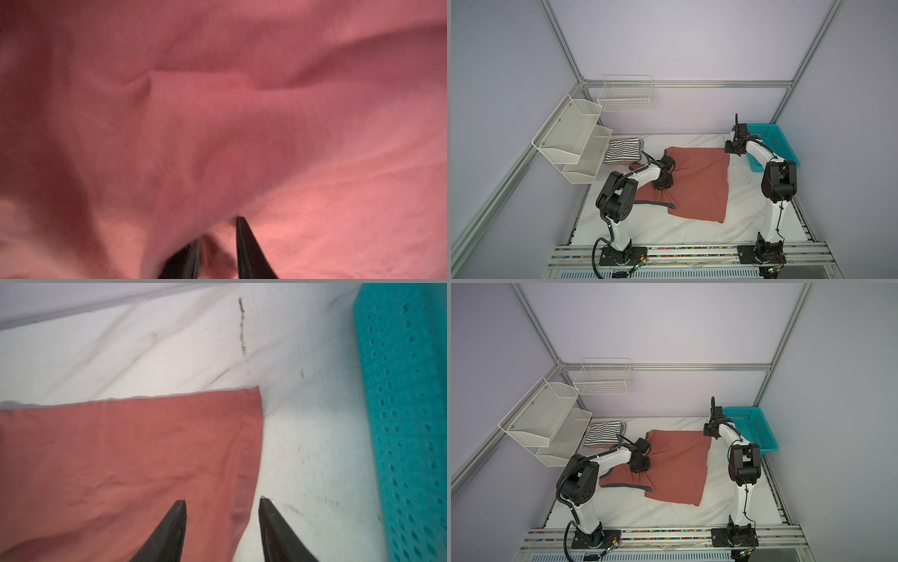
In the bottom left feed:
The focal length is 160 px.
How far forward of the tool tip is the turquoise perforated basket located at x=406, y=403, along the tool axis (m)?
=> Only counting the approach direction, the turquoise perforated basket located at x=406, y=403 is forward of the fingertip plane by 0.043 m.
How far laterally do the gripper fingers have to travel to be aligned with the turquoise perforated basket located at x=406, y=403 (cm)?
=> For the fingers to line up with the turquoise perforated basket located at x=406, y=403, the hand should shift 13.6 cm to the right.
